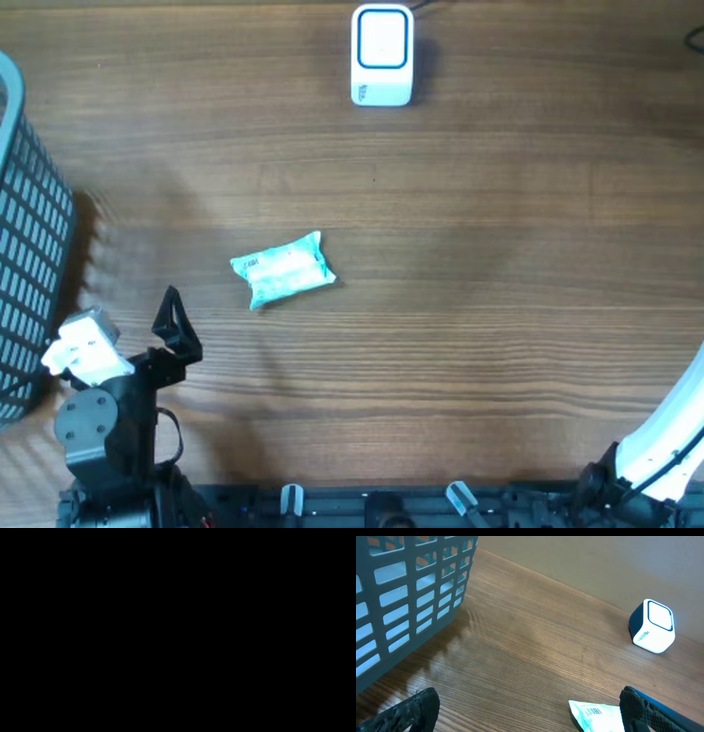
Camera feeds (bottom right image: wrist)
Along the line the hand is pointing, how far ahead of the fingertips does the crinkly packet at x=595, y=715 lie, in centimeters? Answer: approximately 9.2 cm
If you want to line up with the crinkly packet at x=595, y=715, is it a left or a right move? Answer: right
